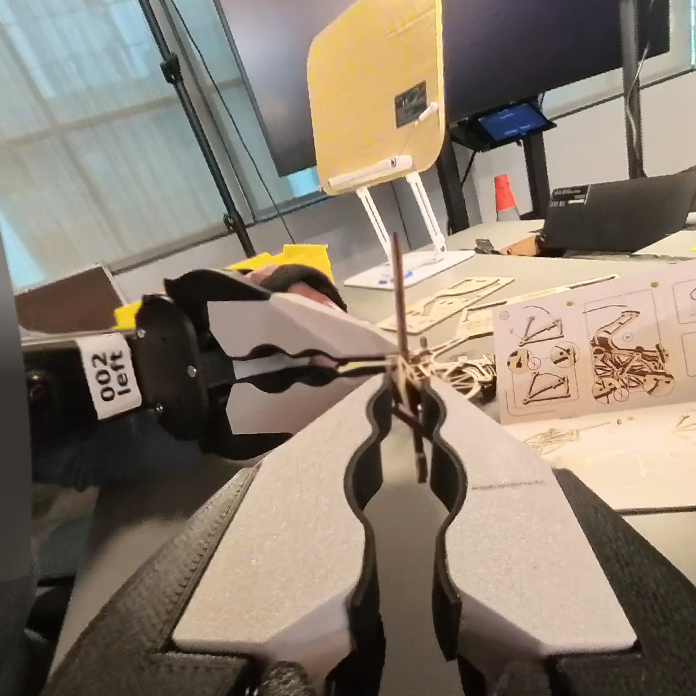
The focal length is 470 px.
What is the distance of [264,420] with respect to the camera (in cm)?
21.9

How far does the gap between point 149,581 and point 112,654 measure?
1.2 centimetres

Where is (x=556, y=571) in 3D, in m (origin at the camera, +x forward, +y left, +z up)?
(0.066, -0.033, -0.035)

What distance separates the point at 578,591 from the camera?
0.203 ft

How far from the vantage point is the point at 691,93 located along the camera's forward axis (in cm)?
384.0

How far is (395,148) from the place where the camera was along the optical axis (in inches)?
28.97

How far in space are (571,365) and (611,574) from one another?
24.6 cm

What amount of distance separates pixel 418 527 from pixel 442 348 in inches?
8.19

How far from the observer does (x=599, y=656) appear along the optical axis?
53 millimetres

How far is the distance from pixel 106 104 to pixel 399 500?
10.225 ft

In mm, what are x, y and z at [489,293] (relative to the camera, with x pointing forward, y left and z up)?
(567, -172, 64)

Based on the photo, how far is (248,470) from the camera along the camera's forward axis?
3.81 inches

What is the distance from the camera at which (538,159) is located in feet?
6.458

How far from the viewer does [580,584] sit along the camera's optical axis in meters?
0.063

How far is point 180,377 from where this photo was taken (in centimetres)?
24.5

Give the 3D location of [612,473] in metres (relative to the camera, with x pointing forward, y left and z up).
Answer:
(0.220, -0.136, -0.064)

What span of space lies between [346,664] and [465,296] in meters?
0.475

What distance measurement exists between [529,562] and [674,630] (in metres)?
0.021
